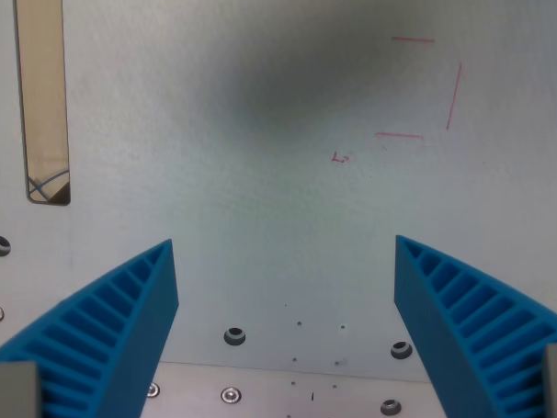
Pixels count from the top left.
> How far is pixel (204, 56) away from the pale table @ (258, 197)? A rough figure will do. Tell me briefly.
Going straight from pixel (204, 56) to the pale table @ (258, 197) covers 106 millimeters.
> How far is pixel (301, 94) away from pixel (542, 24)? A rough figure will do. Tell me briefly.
Going straight from pixel (301, 94) to pixel (542, 24) covers 164 millimeters.
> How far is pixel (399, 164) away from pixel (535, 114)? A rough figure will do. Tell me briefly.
Going straight from pixel (399, 164) to pixel (535, 114) covers 98 millimeters.
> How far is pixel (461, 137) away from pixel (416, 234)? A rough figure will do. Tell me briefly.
Going straight from pixel (461, 137) to pixel (416, 234) covers 79 millimeters.
